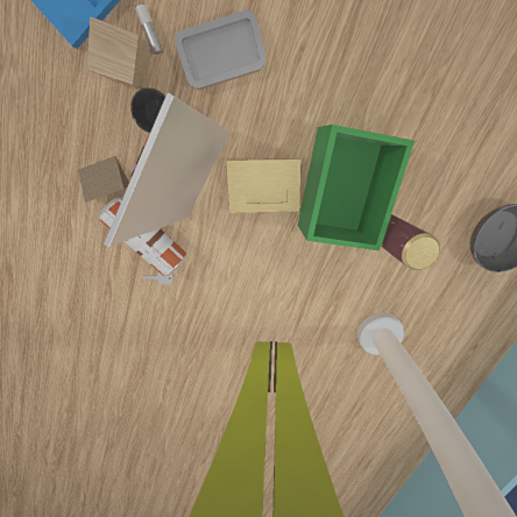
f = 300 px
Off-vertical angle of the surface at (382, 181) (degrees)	0 deg
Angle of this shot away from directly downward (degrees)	21 deg
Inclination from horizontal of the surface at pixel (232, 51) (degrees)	0 deg
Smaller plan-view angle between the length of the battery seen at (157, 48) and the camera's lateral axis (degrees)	71 deg
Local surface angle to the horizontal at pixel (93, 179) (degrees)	34 deg
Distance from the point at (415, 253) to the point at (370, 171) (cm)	16 centimetres
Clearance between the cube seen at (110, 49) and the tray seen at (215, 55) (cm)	3 centimetres
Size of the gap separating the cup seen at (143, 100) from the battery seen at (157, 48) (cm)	5 centimetres
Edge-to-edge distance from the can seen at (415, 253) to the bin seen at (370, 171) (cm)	1 centimetre
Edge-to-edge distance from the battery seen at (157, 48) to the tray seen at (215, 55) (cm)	2 centimetres
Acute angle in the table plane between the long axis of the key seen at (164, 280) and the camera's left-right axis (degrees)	3 deg
